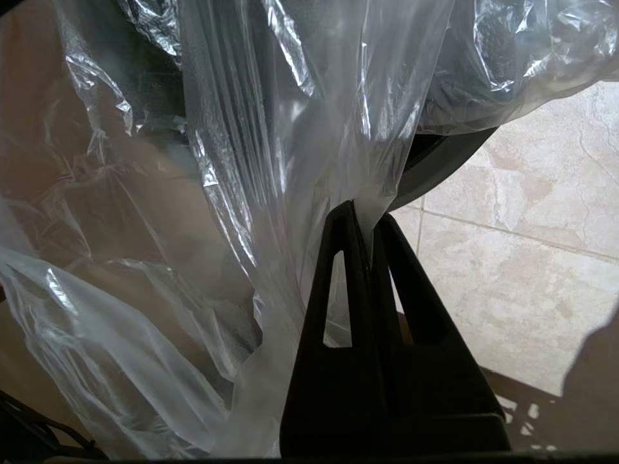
dist point (533, 200) to point (591, 174)?
[1] 0.09 m [2] 0.14 m [3] 0.04 m [4] 0.06 m
4
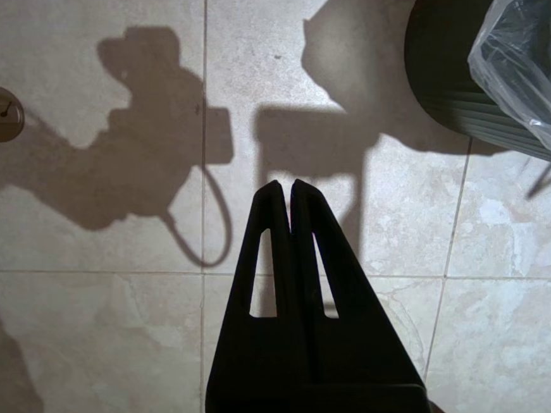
dist point (453, 271) to point (86, 131)?
[1] 0.78 m [2] 0.47 m [3] 0.28 m
2
